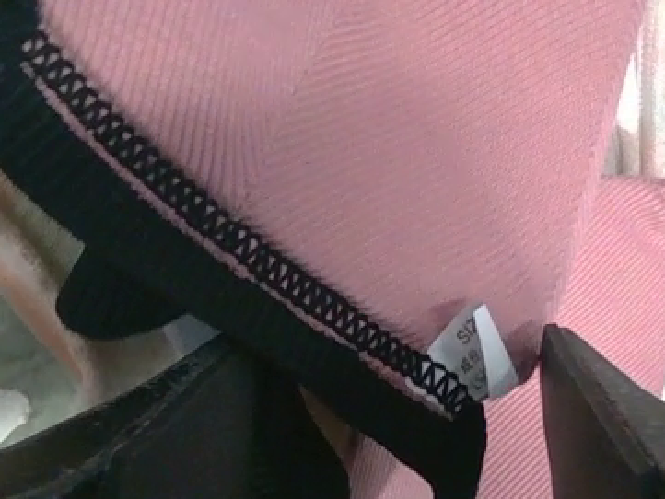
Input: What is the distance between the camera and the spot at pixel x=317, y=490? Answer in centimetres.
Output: From where the picture was taken, the spot at pixel x=317, y=490 is about 15.3 centimetres away.
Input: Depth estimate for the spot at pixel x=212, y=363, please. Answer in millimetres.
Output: The distance from the camera to the spot at pixel x=212, y=363 is 122 millimetres.
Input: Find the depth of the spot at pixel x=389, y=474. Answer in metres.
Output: The estimated depth of the spot at pixel x=389, y=474 from the camera is 0.160 metres.
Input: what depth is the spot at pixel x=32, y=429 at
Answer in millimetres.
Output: The spot at pixel x=32, y=429 sits 170 millimetres from the camera.
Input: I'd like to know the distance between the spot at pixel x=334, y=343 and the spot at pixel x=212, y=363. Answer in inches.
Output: As the crow flies, the spot at pixel x=334, y=343 to the spot at pixel x=212, y=363 is 0.9 inches.
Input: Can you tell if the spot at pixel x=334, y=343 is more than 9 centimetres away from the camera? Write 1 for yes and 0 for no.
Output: 1
